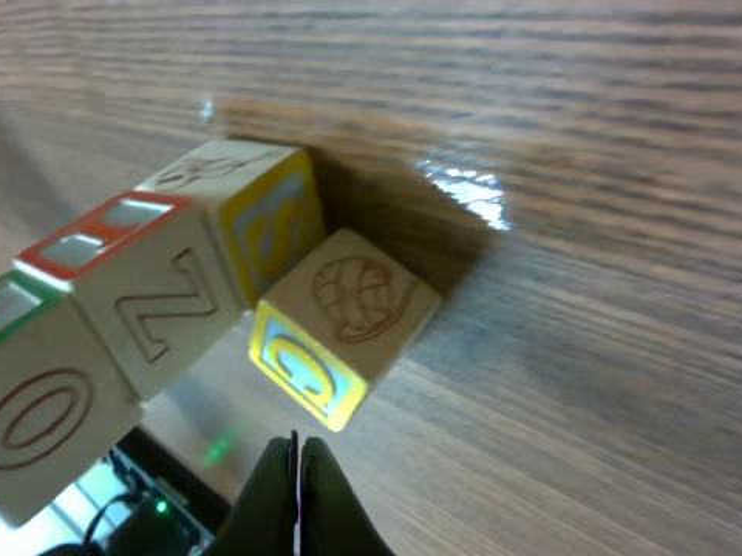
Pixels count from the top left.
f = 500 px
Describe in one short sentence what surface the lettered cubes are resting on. The lettered cubes are on a wood-grain surface.
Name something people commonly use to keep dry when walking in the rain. An umbrella
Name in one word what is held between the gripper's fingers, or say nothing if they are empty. Nothing
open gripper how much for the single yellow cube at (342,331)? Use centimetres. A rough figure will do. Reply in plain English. For the single yellow cube at (342,331), the width is 3 cm.
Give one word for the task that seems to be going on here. Reaching
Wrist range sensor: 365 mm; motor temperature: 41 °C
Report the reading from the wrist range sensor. 365 mm
